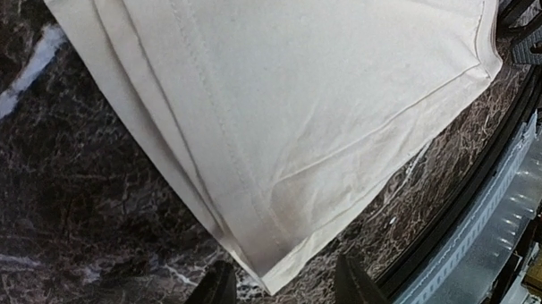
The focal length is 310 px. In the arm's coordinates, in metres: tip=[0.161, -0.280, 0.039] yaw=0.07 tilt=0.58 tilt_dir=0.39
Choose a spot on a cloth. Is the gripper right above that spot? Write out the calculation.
Cloth: at (255, 32)
Where the gripper would land: (253, 238)
Offset right in the image ≈ 0.005 m
Offset up in the image ≈ 0.076 m
Image right, in the arm's axes = (cos(yaw), sin(yaw)) = (cos(0.07), sin(0.07)) = (0.998, 0.070)
Image up, in the arm's axes = (-sin(yaw), cos(yaw)) = (-0.070, 0.998)
Move = offset right × image right + offset up × image up = 0.005 × (0.998, 0.070) + 0.076 × (-0.070, 0.998) = (0.000, 0.076) m
Target = tip + move = (0.161, -0.280) + (0.000, 0.076) = (0.161, -0.204) m
Length of the move = √(0.000² + 0.076²) = 0.076 m
Lined up (within 0.02 m)? 0.076 ≥ 0.02, so no
